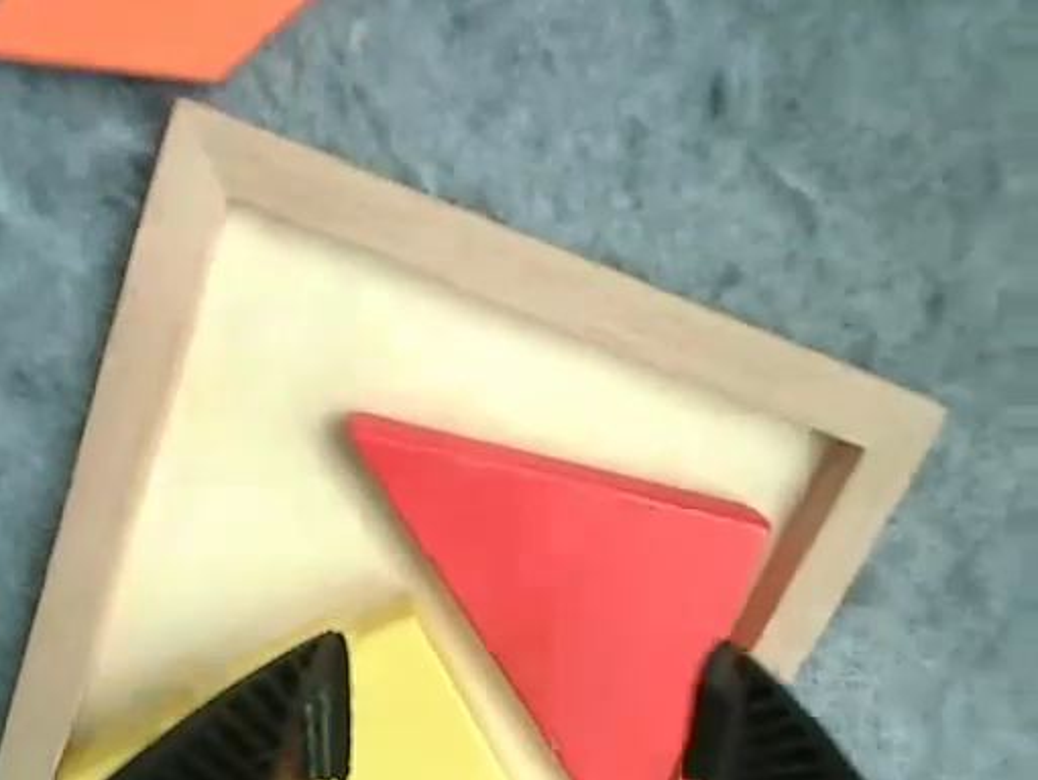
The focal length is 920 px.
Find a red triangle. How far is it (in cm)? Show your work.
Position in the image: (599, 581)
Opposite edges: (484, 641), (703, 497)
Apparent span = √((703 - 484)² + (641 - 497)²) = 262 px
Actual span ≈ 4.2 cm
Distance = focal length · actual span / apparent span = 920 · 4.2 / 262 = 14.7 cm
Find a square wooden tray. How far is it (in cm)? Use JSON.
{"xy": [851, 436], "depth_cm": 14.2}
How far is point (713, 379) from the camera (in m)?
0.139
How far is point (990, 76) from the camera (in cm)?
13.4
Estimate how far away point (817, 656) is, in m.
0.164
